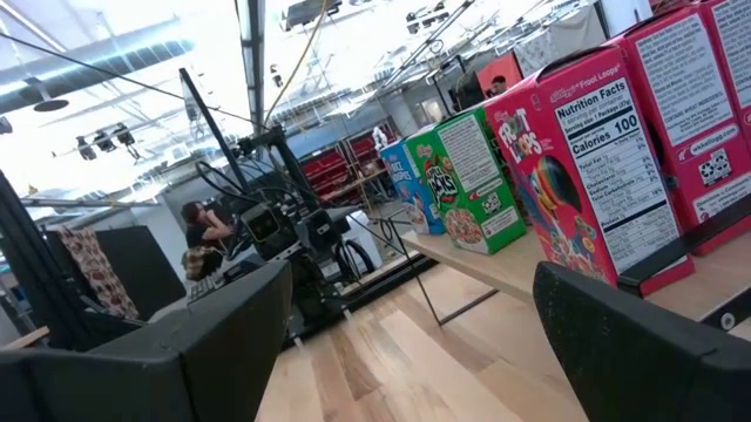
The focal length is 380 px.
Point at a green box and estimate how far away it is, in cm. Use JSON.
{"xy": [450, 148], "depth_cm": 31.3}
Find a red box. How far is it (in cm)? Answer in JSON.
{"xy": [567, 123], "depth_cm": 17.6}
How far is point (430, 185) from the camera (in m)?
0.38
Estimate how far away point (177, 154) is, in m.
4.11
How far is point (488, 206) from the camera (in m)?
0.32
